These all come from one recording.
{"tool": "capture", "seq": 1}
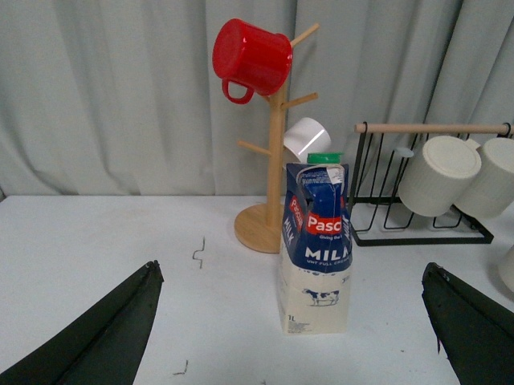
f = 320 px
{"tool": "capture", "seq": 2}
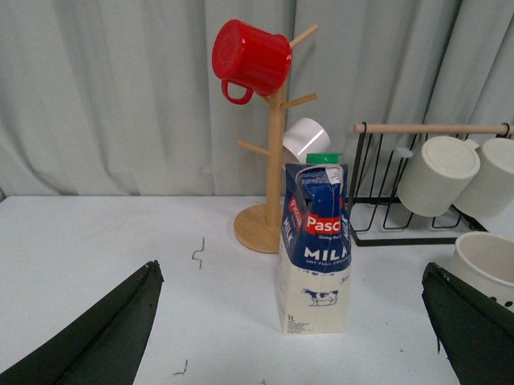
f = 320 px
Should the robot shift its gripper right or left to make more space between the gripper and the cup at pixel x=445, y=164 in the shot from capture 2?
Left.
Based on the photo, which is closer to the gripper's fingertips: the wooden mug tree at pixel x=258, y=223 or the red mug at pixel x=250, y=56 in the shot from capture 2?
The red mug.
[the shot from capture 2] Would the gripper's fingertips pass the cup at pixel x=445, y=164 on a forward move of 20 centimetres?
No.
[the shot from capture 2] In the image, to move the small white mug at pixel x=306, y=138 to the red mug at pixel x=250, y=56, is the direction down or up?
Up.
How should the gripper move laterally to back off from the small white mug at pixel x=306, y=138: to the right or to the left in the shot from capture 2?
Left.
